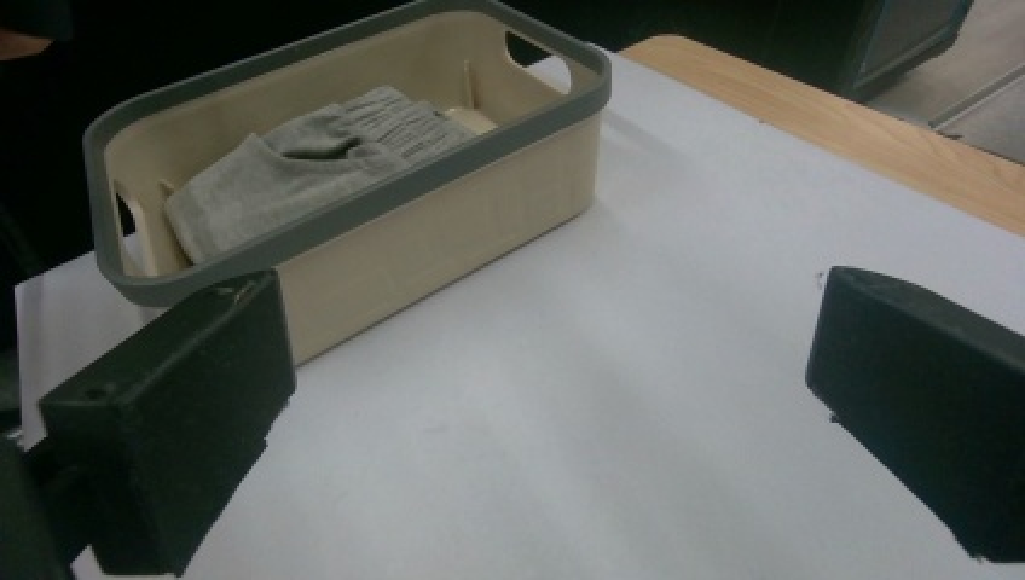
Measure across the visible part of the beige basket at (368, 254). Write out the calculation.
Real size ≈ 25.0 cm
Edge pixels: (103, 269), (608, 95)
Apparent size = √((608 - 103)² + (269 - 95)²) = 534 px
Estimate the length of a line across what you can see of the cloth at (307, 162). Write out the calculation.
Real size ≈ 17.8 cm
Edge pixels: (173, 222), (431, 108)
Apparent size = √((431 - 173)² + (222 - 108)²) = 282 px
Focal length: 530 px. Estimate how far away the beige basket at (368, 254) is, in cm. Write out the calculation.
Depth = focal length · real size / apparent size = 530 · 25.0 / 534 = 24.8 cm
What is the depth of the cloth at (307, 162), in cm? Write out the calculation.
Depth = focal length · real size / apparent size = 530 · 17.8 / 282 = 33.5 cm
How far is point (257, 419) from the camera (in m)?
0.069
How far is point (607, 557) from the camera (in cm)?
20.6
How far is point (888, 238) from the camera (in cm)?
30.2
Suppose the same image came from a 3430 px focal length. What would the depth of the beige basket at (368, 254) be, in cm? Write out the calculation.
Depth = focal length · real size / apparent size = 3430 · 25.0 / 534 = 160.6 cm
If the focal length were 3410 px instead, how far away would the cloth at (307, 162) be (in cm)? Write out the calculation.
Depth = focal length · real size / apparent size = 3410 · 17.8 / 282 = 215.2 cm
